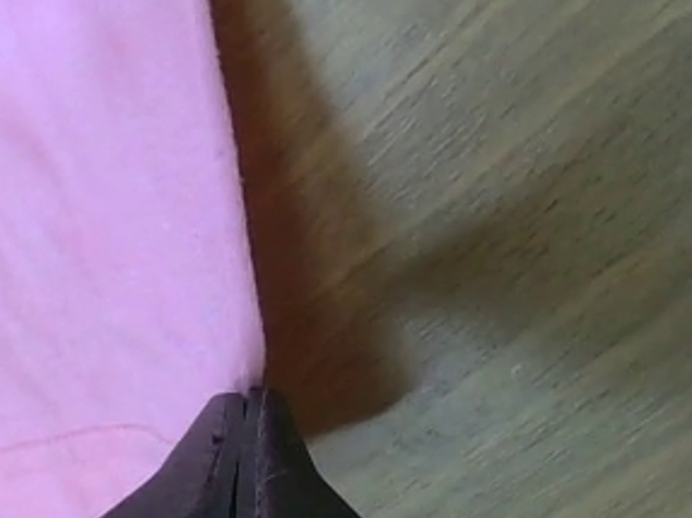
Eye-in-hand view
Give me the depth of the point at (285, 295). Tell me briefly.

Close to 174 millimeters.

Give me the depth of the point at (669, 410). Tell me briefly.

Close to 161 millimeters.

Give me the depth of the point at (490, 155). Tell me briefly.

Close to 155 millimeters.

Give me the depth of the point at (659, 138). Tell me briefly.

Close to 147 millimeters.

Give me the depth of the point at (143, 466). Tell me briefly.

Close to 190 millimeters.

Give me the depth of the point at (194, 18). Tell me briefly.

Close to 157 millimeters.

